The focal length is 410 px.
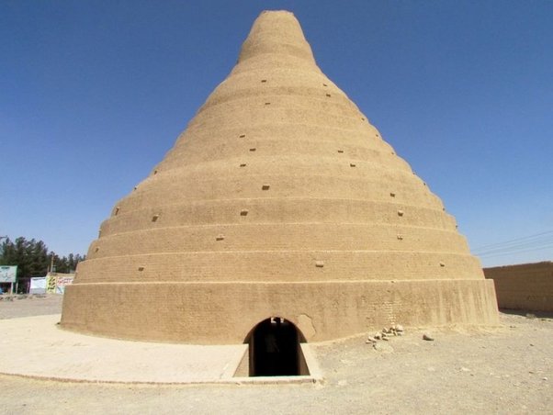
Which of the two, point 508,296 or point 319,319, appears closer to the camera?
point 319,319

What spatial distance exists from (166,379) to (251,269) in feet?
15.3

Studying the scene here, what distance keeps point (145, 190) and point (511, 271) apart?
2226cm

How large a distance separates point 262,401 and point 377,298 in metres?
6.00

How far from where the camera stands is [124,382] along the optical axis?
24.9 ft

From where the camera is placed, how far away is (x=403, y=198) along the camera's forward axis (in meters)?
15.0

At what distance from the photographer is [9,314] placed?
81.4ft

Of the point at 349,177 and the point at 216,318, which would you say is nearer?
the point at 216,318

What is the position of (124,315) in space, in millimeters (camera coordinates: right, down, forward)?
(-4630, 3287, 12391)

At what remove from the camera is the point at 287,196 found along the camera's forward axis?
13461 millimetres

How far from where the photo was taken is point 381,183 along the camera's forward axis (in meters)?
14.7

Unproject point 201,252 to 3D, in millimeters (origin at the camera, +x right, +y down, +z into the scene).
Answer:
(-2293, 1393, 12461)

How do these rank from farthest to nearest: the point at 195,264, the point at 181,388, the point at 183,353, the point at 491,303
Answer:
the point at 491,303 → the point at 195,264 → the point at 183,353 → the point at 181,388

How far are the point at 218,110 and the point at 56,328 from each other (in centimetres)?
1078

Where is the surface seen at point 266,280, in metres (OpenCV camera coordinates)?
(-0.28, 2.10, 11.73)

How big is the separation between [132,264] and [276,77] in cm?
1033

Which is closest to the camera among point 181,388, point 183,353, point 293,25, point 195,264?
point 181,388

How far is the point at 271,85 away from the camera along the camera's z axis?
17.8 m

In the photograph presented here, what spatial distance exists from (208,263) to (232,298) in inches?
58.6

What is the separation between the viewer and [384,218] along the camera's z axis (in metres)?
13.7

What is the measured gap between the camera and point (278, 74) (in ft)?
60.6

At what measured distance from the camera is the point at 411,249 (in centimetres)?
1345

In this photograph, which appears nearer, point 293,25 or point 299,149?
point 299,149
